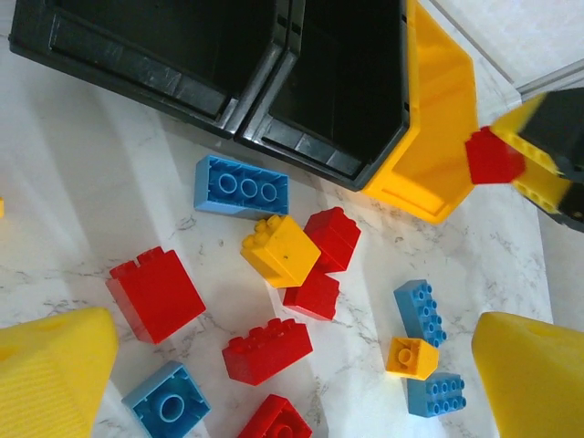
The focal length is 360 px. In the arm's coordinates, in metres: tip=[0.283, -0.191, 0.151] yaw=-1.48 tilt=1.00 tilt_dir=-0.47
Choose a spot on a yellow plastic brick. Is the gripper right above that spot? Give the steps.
Yellow plastic brick: pixel (280, 251)
Spot straight below the gripper: (154, 322)
Error right in the picture ≈ 0.076 m
Error up in the picture ≈ 0.045 m
Picture right, in the arm's axes = (cos(yaw), sin(yaw)) = (cos(-1.48), sin(-1.48)) = (0.091, -0.996)
Picture up, in the arm's axes = (-sin(yaw), cos(yaw)) = (0.996, 0.091)
Move = error right × picture right + error up × picture up = 0.076 × (0.091, -0.996) + 0.045 × (0.996, 0.091) = (0.052, -0.072) m
Target = tip + move = (0.283, -0.191) + (0.052, -0.072) = (0.335, -0.263) m
Distance to move = √(0.052² + (-0.072)²) = 0.089 m
Lined up (within 0.02 m)? 0.089 ≥ 0.02, so no
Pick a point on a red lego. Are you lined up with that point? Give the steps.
Red lego: pixel (155, 294)
Spot straight below the gripper: (154, 322)
Error right in the picture ≈ -0.001 m
Error up in the picture ≈ 0.013 m
Picture right, in the arm's axes = (cos(yaw), sin(yaw)) = (cos(-1.48), sin(-1.48)) = (0.091, -0.996)
Picture up, in the arm's axes = (-sin(yaw), cos(yaw)) = (0.996, 0.091)
Move = error right × picture right + error up × picture up = -0.001 × (0.091, -0.996) + 0.013 × (0.996, 0.091) = (0.013, 0.002) m
Target = tip + move = (0.283, -0.191) + (0.013, 0.002) = (0.296, -0.189) m
Distance to move = √(0.013² + 0.002²) = 0.013 m
Lined up (within 0.02 m)? 0.013 < 0.02, so yes
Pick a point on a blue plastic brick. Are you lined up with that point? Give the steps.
Blue plastic brick: pixel (232, 187)
Spot straight below the gripper: (154, 322)
Error right in the picture ≈ 0.045 m
Error up in the picture ≈ 0.085 m
Picture right, in the arm's axes = (cos(yaw), sin(yaw)) = (cos(-1.48), sin(-1.48)) = (0.091, -0.996)
Picture up, in the arm's axes = (-sin(yaw), cos(yaw)) = (0.996, 0.091)
Move = error right × picture right + error up × picture up = 0.045 × (0.091, -0.996) + 0.085 × (0.996, 0.091) = (0.089, -0.037) m
Target = tip + move = (0.283, -0.191) + (0.089, -0.037) = (0.372, -0.228) m
Distance to move = √(0.089² + (-0.037)²) = 0.096 m
Lined up (within 0.02 m)? 0.096 ≥ 0.02, so no
